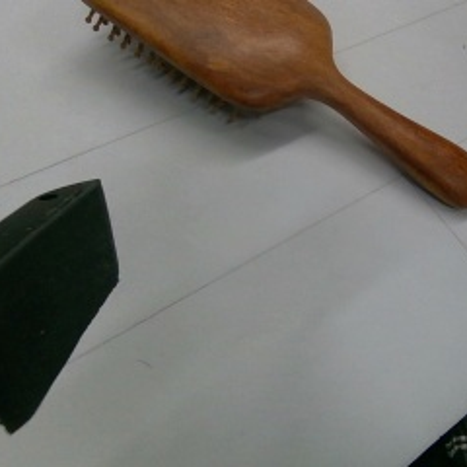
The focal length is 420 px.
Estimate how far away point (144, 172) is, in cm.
21.2
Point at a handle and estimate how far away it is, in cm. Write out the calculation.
Position in the image: (442, 168)
Edges: (389, 156), (413, 121)
Size in the image = √((413 − 389)² + (156 − 121)²) = 42 px
Real size ≈ 2.2 cm
Distance from the camera = focal length × real size / size in the image = 420 × 2.2 / 42 = 22.0 cm
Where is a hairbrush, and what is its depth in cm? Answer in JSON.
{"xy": [244, 49], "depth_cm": 20.4}
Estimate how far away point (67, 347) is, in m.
0.075
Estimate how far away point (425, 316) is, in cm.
19.7
